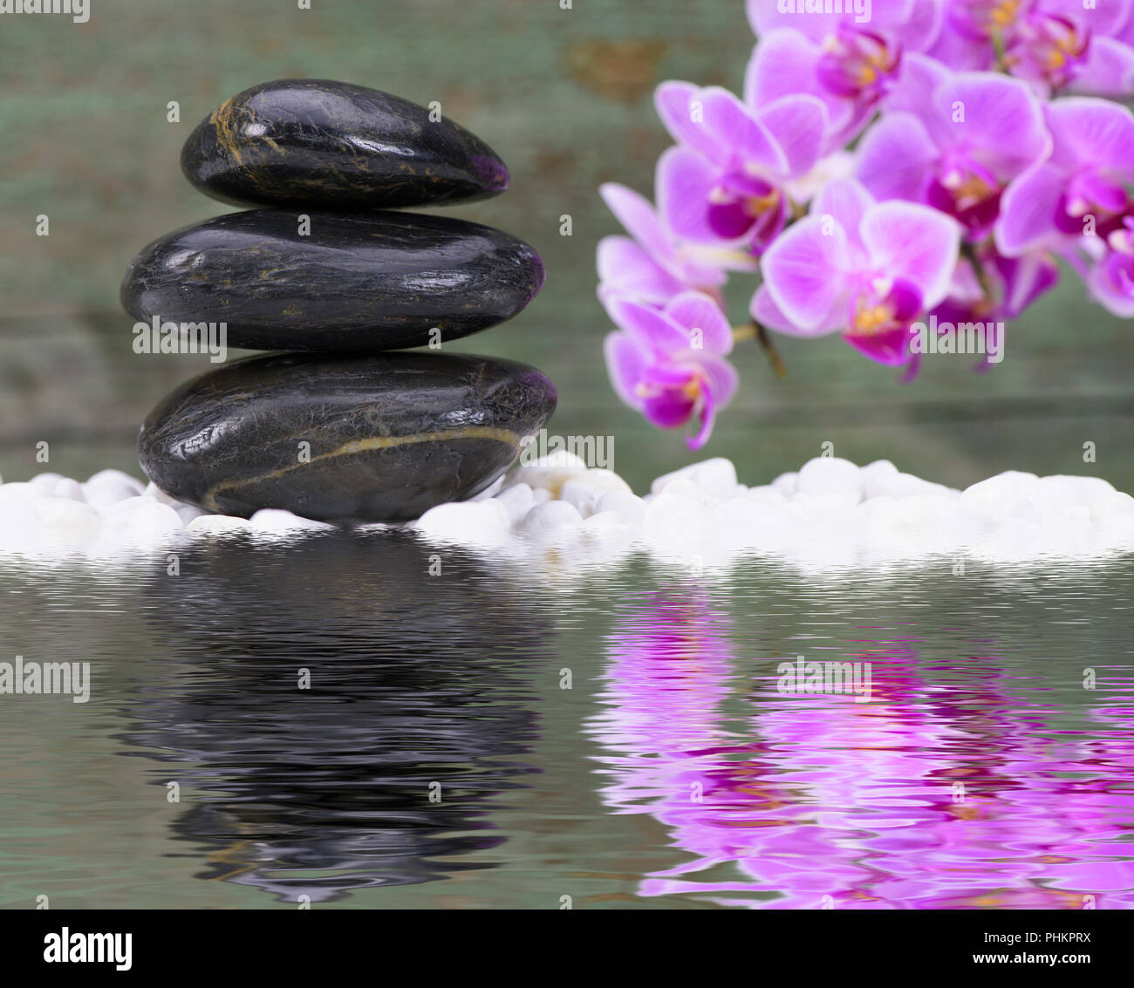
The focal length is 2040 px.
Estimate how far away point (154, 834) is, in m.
0.23
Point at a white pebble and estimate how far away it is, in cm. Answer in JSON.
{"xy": [467, 522], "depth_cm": 40.4}
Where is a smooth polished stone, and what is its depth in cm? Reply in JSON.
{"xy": [332, 277], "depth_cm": 41.5}
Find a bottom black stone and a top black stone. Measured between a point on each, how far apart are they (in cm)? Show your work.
Bottom black stone: at (343, 432), depth ≈ 41.6 cm
Top black stone: at (336, 150), depth ≈ 41.0 cm
Difference across the image ≈ 5.7 cm
Depth difference = 41.6 - 41.0 = 0.6 cm
Total distance = √(difference across the image² + depth difference²) = √(5.7² + 0.6²) = 5.7 cm
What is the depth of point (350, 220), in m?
0.42
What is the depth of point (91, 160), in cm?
53.9
